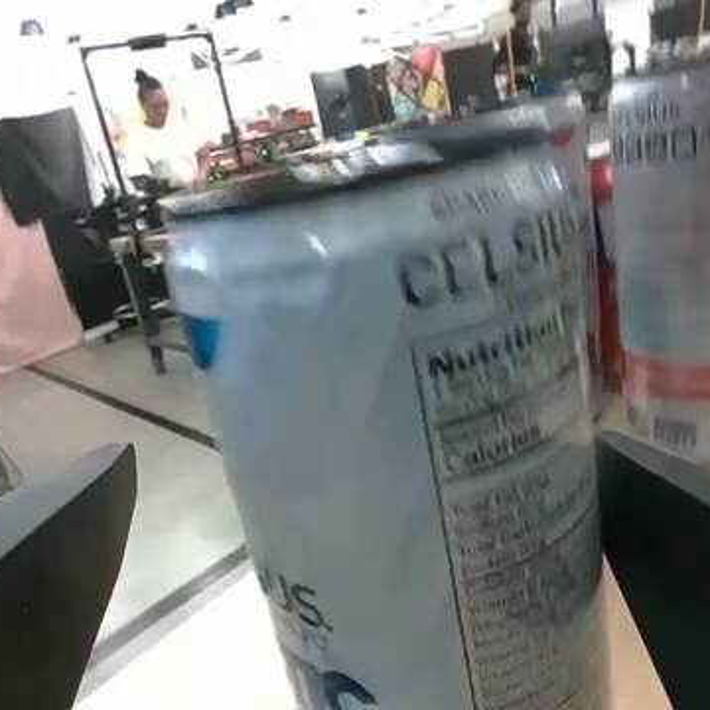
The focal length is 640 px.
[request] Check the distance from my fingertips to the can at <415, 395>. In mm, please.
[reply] ~41 mm
